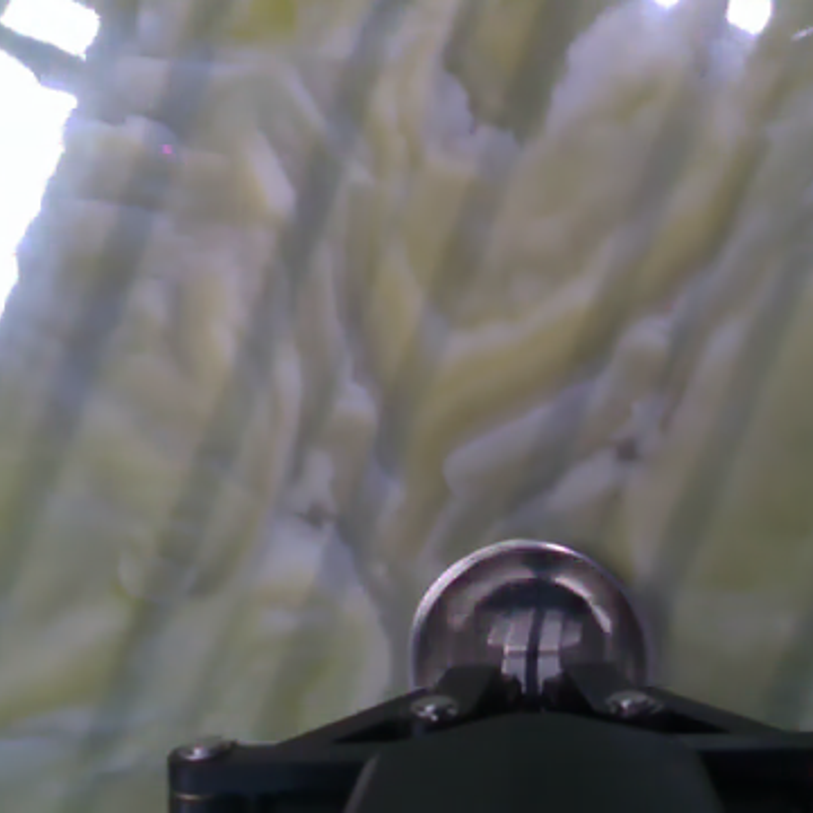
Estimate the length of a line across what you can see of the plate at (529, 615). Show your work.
True size ≈ 5.7 cm
Opposite edges: (414, 618), (637, 618)
Size in pixels = 637 - 414 = 223 px
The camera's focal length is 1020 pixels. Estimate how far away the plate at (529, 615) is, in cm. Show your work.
Distance from the camera = focal length · true size / size in pixels = 1020 · 5.7 / 223 = 26.1 cm
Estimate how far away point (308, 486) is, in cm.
26.1
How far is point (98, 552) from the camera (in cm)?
26.3
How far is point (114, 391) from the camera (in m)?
0.26
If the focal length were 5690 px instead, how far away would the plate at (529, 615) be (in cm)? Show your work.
Distance from the camera = focal length · true size / size in pixels = 5690 · 5.7 / 223 = 145.4 cm
